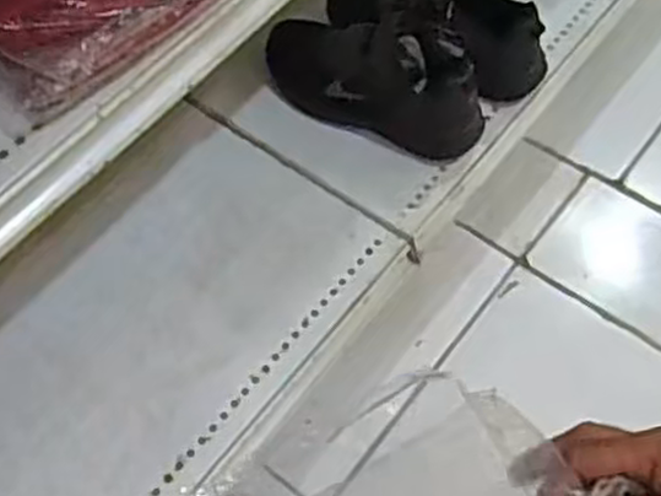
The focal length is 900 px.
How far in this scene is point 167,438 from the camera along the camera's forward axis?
69.7 centimetres

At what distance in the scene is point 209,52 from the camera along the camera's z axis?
1.821ft

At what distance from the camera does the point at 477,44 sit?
812mm

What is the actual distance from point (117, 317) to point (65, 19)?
0.34 meters

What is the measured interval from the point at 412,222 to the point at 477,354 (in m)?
0.17

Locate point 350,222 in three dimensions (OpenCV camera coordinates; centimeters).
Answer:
(1.6, -2.3, 79.2)

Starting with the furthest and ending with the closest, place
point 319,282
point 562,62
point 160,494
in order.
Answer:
point 562,62, point 319,282, point 160,494

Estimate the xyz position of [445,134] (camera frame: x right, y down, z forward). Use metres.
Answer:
(0.103, -0.104, 0.816)

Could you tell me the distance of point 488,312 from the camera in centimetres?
92.5

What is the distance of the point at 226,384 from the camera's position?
0.72m

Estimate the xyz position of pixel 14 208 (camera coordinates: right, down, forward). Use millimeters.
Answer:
(-175, -22, 485)

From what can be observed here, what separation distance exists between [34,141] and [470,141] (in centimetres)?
43.9

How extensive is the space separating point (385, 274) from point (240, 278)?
12.5 cm

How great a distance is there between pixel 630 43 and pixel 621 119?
111mm

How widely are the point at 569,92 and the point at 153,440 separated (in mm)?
661

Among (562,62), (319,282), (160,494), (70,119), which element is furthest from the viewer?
(562,62)

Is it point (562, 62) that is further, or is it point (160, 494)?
point (562, 62)

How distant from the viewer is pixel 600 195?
1.00 meters

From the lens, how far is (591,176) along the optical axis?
1025mm

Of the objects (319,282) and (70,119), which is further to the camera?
(319,282)

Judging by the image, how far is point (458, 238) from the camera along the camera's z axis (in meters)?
0.99

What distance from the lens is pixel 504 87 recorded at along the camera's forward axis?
82.3cm
